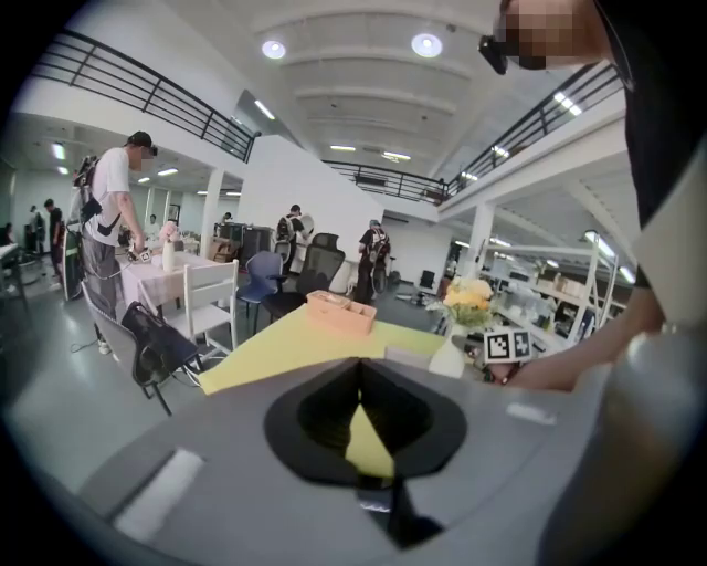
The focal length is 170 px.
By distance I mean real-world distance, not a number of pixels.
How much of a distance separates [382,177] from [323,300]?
5451 millimetres

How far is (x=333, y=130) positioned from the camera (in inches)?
209.35

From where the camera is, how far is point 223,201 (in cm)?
433.3

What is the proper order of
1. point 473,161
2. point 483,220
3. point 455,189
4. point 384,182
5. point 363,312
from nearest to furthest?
point 363,312 → point 483,220 → point 473,161 → point 455,189 → point 384,182

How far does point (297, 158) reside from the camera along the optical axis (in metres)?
3.338

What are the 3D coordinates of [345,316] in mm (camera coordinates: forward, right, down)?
(718, -45, 170)

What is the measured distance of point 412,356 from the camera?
568mm

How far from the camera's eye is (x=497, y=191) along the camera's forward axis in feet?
6.517

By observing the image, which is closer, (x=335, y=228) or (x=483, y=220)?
(x=483, y=220)

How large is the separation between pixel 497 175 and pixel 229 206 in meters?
6.751

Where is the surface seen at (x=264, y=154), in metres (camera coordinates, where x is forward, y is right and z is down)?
(3.363, -2.314, -3.160)

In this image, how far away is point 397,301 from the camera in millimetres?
3874

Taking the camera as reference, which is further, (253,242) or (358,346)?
(253,242)

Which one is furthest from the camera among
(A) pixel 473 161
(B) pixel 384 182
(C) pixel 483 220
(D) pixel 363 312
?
(B) pixel 384 182

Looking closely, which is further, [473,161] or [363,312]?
[473,161]

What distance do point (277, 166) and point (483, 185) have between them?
441.3 cm

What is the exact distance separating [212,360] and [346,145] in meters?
8.181

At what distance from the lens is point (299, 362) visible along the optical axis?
472mm

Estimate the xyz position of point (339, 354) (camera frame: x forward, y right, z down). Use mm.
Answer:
(548, -55, 266)

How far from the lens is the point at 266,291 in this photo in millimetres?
1695

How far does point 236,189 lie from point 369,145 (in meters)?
5.322

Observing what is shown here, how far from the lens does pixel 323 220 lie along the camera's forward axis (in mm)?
3600

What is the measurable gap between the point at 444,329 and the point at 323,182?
372.6 centimetres
